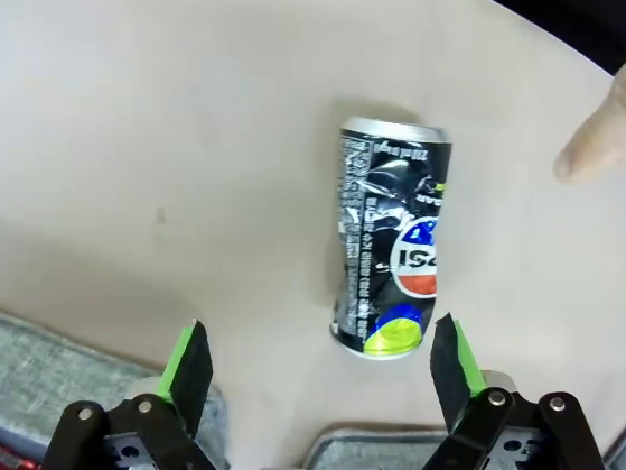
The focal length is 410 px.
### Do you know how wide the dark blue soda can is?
Maybe 1.7 inches.

